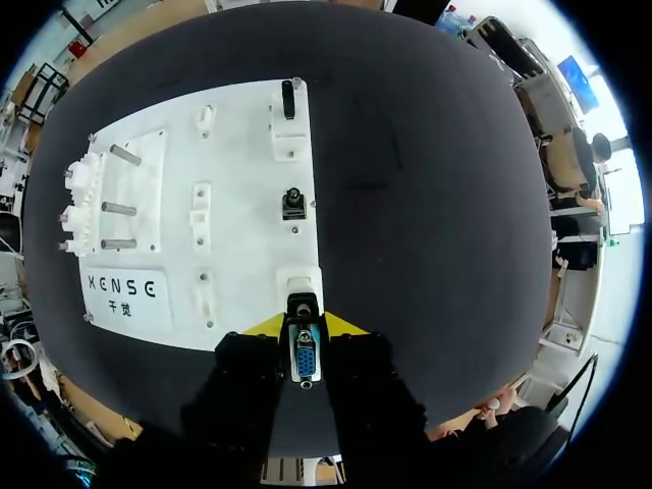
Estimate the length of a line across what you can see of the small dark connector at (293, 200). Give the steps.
Physical size ≈ 2.3 cm
Opposite edges: (293, 187), (293, 219)
Size in the image = 219 - 187 = 32 px
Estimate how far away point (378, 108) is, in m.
0.186
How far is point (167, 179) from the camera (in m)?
0.158
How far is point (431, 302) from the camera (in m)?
0.188
